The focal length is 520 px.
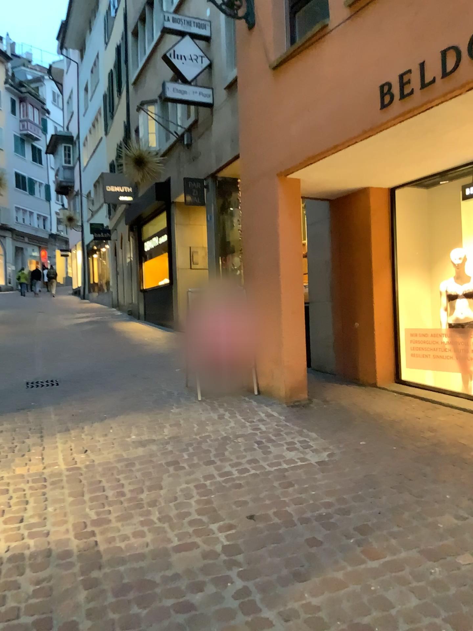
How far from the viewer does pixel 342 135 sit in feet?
13.8

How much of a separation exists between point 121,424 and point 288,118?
314 centimetres

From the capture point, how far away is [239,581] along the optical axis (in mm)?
2162

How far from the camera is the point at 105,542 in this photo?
2490mm

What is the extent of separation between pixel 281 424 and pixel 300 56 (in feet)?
10.7

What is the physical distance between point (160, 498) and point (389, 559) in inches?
50.4

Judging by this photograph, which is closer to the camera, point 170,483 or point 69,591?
point 69,591

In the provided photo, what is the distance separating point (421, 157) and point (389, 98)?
84 centimetres

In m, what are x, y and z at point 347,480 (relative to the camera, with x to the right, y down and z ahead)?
(0.67, 1.04, 3.15)

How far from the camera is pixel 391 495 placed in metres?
2.95

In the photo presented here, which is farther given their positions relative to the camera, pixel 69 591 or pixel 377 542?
pixel 377 542

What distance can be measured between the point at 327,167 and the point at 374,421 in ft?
7.36

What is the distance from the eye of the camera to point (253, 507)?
2.82m

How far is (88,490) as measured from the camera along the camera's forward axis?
10.1ft

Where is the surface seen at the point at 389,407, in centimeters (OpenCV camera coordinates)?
(138, 88, 468)

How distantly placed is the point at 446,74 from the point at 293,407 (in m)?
2.96

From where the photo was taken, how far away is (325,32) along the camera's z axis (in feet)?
14.2

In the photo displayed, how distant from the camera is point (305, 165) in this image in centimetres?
465

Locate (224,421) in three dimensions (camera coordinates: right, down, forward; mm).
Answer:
(-95, 956, 4430)

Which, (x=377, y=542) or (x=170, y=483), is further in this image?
(x=170, y=483)

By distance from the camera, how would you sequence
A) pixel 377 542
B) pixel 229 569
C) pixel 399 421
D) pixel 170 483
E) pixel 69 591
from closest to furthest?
pixel 69 591
pixel 229 569
pixel 377 542
pixel 170 483
pixel 399 421

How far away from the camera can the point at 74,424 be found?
439cm

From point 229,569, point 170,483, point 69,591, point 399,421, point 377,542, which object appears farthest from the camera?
point 399,421
